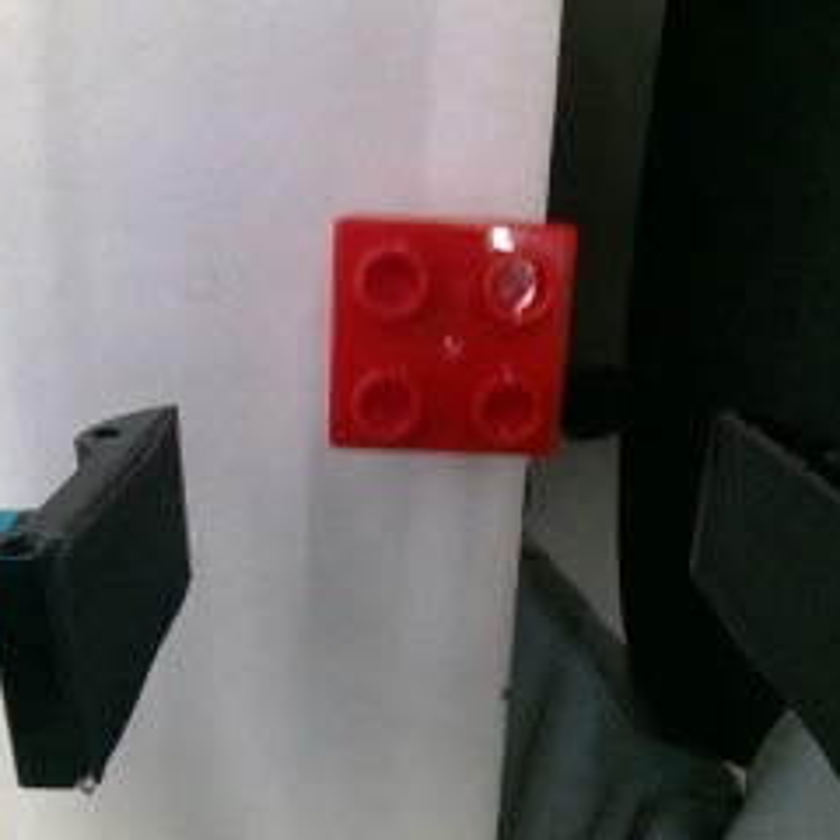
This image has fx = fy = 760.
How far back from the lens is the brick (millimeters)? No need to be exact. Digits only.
96
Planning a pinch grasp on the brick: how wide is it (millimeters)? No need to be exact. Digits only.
30
